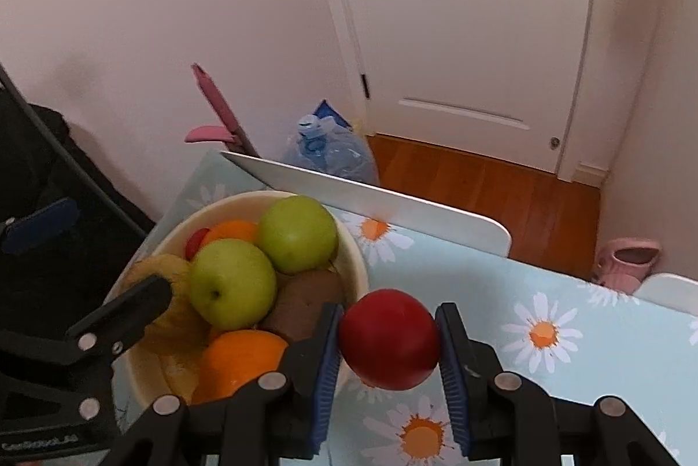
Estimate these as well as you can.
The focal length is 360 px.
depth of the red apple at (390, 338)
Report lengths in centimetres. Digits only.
10.0

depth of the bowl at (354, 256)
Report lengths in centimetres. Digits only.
22.6

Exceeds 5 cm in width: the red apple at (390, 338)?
Nope.

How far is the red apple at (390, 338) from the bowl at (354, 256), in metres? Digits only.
0.129

